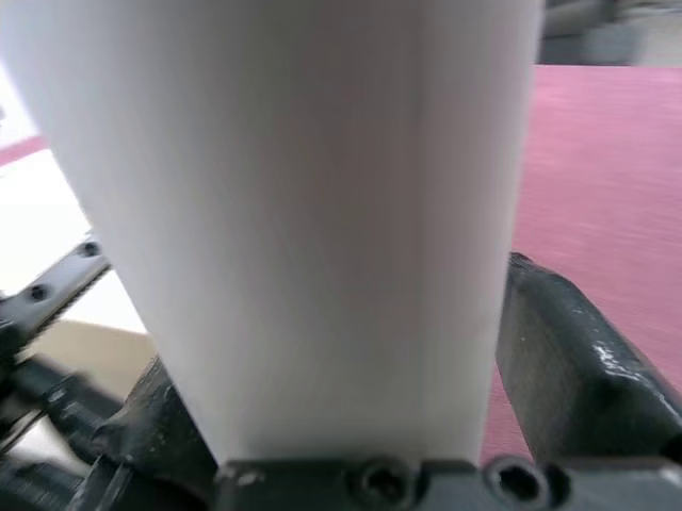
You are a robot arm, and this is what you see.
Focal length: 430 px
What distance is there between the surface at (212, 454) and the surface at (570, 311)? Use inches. Looks like 2.4 in.
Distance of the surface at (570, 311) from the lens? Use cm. Close to 6.7 cm.
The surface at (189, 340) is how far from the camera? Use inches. 2.4 in or so.
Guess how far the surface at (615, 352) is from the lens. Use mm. The surface at (615, 352) sits about 61 mm away.
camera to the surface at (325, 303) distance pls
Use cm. That's 5.6 cm.
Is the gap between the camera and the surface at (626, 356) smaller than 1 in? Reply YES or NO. NO
